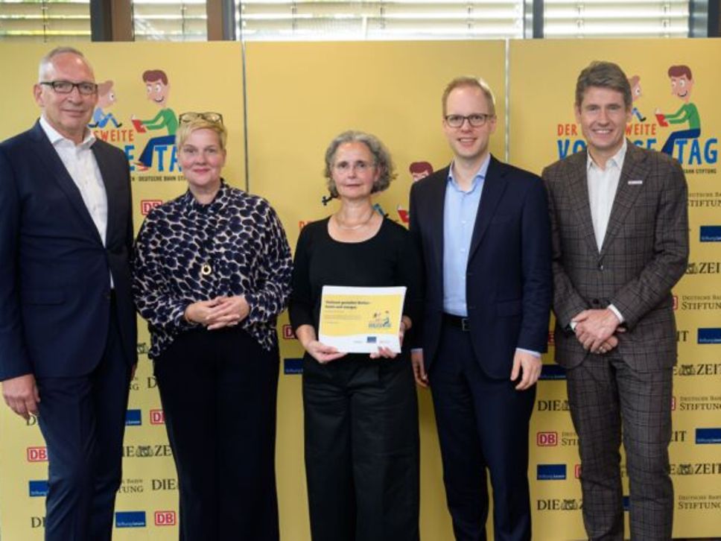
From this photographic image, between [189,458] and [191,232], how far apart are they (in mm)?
847

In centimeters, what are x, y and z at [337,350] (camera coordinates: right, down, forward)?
(-8, 29, 236)

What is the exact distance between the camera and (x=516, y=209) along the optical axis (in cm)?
239

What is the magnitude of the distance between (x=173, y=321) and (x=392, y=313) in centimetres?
78

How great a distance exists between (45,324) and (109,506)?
76 cm

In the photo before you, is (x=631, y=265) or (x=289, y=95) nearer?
(x=631, y=265)

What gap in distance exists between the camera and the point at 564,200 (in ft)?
8.25

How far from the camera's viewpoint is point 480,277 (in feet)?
7.84

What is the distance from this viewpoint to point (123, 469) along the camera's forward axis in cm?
315

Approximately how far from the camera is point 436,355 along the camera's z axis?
2508mm

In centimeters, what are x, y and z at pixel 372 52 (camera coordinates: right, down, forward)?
(6, -100, 302)

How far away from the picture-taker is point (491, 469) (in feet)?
8.11

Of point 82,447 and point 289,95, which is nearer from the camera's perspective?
point 82,447

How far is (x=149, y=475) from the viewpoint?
3.15 meters

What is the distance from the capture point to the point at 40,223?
7.29 feet

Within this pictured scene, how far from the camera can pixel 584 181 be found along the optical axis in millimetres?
2492

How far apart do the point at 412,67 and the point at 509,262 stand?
115 cm

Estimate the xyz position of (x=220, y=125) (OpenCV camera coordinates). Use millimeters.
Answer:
(-527, -547, 2479)

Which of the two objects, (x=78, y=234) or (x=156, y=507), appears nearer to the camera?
(x=78, y=234)

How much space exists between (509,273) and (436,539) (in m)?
1.53

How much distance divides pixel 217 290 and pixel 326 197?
2.79ft
